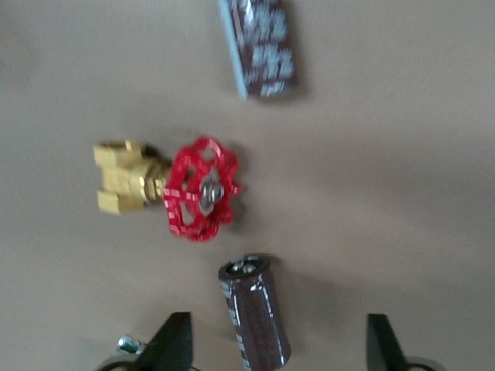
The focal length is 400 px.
1. Left of the end effector or right of it, where's the red-handled brass valve? Return JSON.
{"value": "left"}
2. Along the gripper's pointing direction, how far is the fingertip plane from the red-handled brass valve? Give it in cm. Return JSON.
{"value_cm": 1.7}
3. To get my fingers lined up with the electrolytic capacitor, which way and how far do I move sideways? Give it in cm. Return JSON. Positive means right.
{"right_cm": -1.6}
